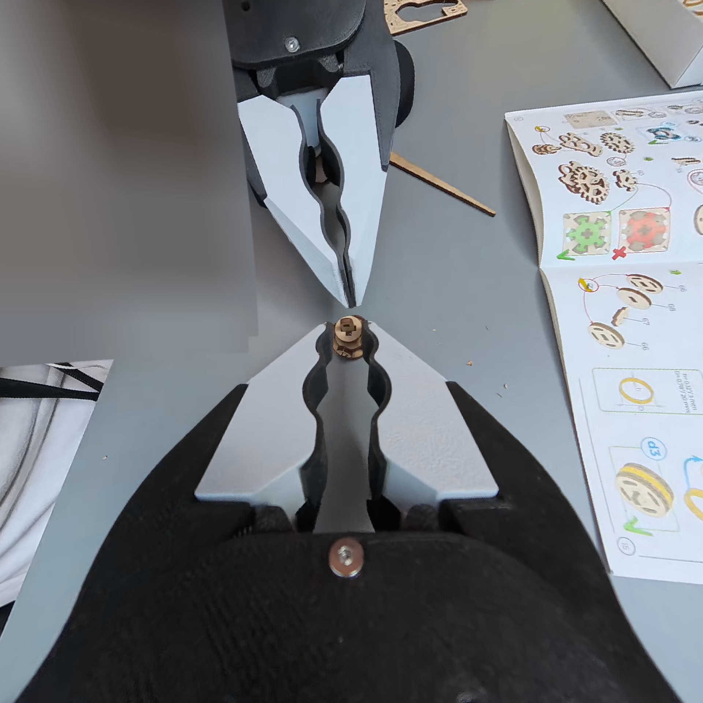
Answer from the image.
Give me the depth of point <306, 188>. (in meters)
0.138
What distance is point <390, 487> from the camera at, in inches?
2.8
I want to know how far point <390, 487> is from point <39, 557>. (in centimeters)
20.8
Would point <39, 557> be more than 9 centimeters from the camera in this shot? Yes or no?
yes
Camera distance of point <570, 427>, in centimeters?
14.5
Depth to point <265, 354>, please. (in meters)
0.184
